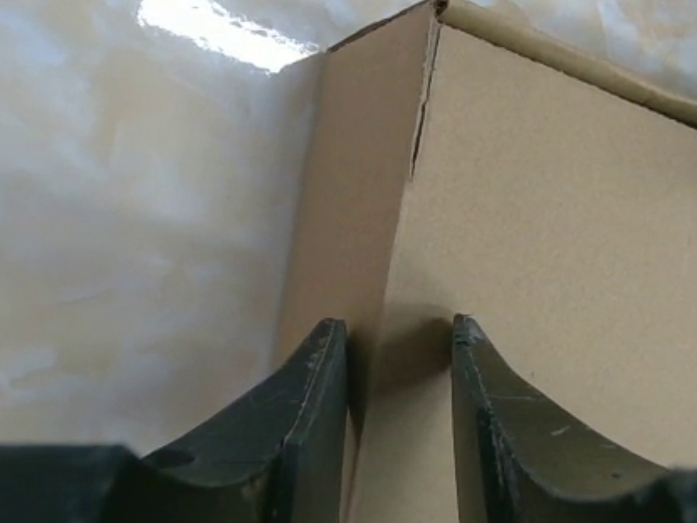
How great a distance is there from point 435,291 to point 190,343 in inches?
2.96

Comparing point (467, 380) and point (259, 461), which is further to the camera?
point (467, 380)

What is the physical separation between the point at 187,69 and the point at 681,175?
13.6 centimetres

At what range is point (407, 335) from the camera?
141mm

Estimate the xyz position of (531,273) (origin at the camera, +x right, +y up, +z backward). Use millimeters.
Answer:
(44, -3, -154)

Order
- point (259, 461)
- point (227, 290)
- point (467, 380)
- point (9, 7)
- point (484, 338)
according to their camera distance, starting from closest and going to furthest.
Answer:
point (259, 461)
point (467, 380)
point (484, 338)
point (9, 7)
point (227, 290)

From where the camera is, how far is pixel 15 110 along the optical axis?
6.27 inches

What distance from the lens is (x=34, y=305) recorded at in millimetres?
165

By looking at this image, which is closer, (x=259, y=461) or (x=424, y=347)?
(x=259, y=461)

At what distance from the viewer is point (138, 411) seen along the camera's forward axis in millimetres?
178

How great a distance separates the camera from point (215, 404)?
18.7 centimetres

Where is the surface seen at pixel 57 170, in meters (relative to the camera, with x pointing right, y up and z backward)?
(-0.071, 0.022, -0.164)

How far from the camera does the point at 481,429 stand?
0.087 metres

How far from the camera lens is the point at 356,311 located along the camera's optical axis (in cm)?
14.9

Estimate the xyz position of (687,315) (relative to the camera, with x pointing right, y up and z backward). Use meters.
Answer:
(0.096, -0.015, -0.179)

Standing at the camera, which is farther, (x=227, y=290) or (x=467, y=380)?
(x=227, y=290)

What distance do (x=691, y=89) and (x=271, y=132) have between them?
0.186 meters

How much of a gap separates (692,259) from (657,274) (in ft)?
0.049

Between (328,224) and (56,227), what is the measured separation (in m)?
0.067

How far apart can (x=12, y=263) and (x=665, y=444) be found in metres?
0.180

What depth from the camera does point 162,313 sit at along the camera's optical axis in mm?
178

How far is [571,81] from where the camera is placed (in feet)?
0.504

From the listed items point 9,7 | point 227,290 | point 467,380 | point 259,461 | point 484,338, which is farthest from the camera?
point 227,290
